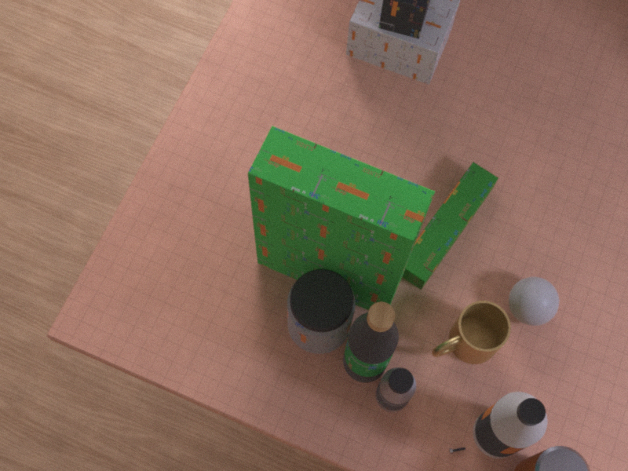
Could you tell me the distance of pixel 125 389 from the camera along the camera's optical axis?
1835 millimetres

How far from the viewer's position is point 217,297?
1197 millimetres

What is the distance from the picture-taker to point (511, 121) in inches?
51.47

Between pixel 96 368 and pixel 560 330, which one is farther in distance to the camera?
pixel 96 368

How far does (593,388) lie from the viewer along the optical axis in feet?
3.820

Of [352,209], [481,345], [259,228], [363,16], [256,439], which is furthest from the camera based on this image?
[256,439]

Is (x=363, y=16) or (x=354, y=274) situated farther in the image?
(x=363, y=16)

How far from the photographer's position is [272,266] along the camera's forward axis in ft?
3.939

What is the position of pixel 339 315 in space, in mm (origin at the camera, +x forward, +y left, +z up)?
(1066, -32, -99)

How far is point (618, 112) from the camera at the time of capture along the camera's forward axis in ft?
4.322

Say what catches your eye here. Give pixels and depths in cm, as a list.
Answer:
- jar [320,311]: 106.7 cm
- bottle [510,425]: 99.8 cm

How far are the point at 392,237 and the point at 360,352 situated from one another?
0.172 metres

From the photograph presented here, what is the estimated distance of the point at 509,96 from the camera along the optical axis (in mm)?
1323

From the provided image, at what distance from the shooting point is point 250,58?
133.5 centimetres

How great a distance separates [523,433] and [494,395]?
0.163 m

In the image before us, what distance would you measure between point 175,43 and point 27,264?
2.147 feet

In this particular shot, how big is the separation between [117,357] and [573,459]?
0.599 meters

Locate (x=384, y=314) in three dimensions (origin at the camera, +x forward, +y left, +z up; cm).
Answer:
(95.4, -7.8, -8.7)
